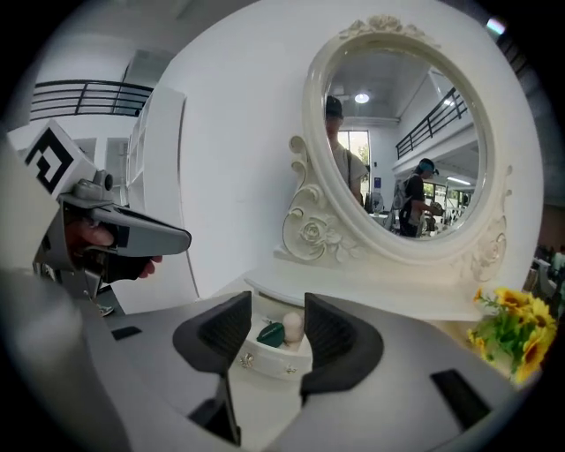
**Question:** Distance of the pale egg-shaped sponge at (292, 327) from the lens, in meters? Leave out the unit.
**Answer:** 0.207

**Question:** So how far away from us is the surface at (275, 277) in this picture, in meters? Leave out the unit.
**Answer:** 0.291

**Question:** Now find how far the pale egg-shaped sponge at (292, 327) is from the surface at (334, 238). Measure in meters. Leave out the unit.
**Answer:** 0.205

**Question:** Between the surface at (334, 238) and the surface at (201, 199), which is at greater depth?
**Answer:** surface at (201, 199)

